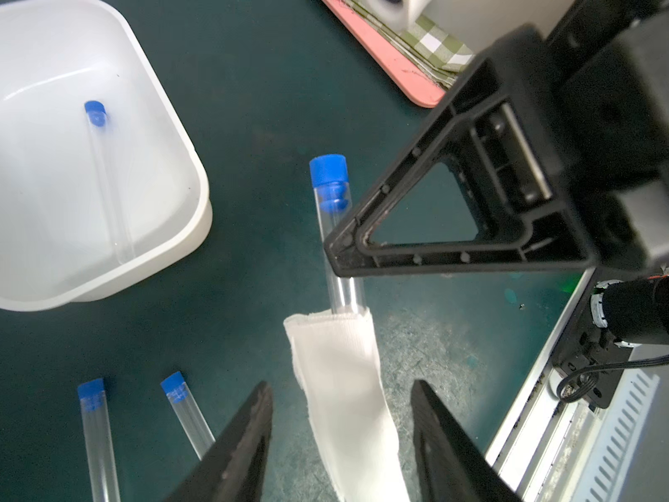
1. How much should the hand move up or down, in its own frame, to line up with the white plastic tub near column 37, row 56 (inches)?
4.5 in up
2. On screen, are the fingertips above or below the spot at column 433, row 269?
below
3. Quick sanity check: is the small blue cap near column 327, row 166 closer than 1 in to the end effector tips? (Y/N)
N
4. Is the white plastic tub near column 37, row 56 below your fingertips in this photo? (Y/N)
N
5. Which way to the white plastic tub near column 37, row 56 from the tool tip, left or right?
left
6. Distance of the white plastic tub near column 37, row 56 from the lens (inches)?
10.5 in
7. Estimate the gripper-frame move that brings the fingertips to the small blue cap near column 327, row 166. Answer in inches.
0.2 in left / 2.5 in up / 1.9 in forward
